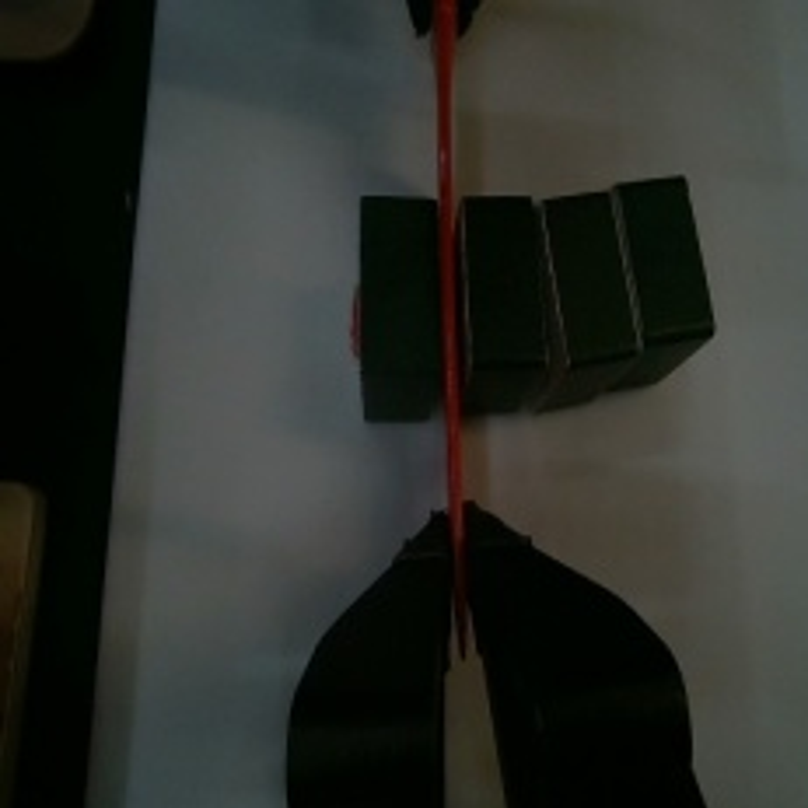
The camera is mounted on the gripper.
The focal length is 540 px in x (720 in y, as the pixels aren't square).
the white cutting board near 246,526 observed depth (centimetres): 14.5
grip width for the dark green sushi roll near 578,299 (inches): 0.8
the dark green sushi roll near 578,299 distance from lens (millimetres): 131
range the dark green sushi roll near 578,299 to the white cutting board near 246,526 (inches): 3.8
